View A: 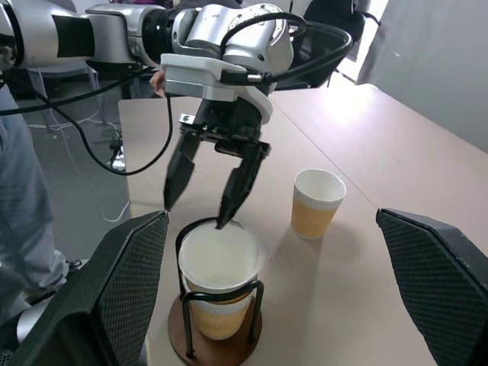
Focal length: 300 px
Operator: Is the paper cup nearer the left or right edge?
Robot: Right.
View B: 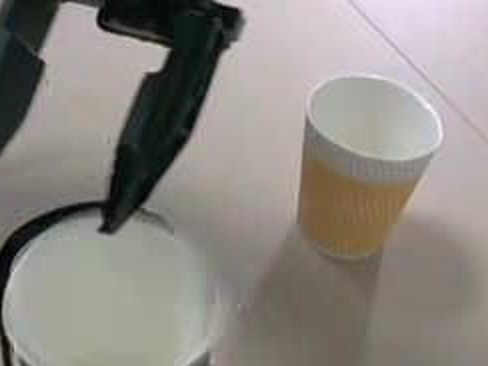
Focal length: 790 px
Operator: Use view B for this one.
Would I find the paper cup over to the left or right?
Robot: Right.
